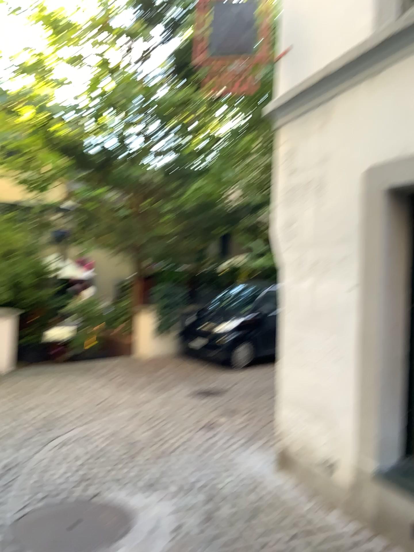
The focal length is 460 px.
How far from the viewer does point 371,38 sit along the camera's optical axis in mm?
2713

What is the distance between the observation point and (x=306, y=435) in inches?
131

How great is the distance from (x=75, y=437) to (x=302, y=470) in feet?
6.87

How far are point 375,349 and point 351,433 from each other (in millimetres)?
594

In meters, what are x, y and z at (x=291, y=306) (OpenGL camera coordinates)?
(0.65, -0.28, -3.55)

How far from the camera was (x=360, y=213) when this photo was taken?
112 inches

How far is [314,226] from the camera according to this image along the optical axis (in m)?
3.33

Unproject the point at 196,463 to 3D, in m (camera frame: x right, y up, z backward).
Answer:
(-0.08, -1.53, -3.64)

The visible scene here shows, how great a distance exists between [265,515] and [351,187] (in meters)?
2.09

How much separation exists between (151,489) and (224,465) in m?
0.66

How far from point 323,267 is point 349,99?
113cm

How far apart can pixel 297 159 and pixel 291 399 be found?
1.85m

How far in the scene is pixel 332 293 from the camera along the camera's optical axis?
3.11 metres

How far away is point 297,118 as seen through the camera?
357cm

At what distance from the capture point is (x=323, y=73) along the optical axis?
3.18m

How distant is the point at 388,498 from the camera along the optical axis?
2564mm

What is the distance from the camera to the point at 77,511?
2898 mm

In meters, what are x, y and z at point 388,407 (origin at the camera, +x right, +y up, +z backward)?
(1.04, -0.79, -2.63)

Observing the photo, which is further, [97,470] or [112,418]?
[112,418]
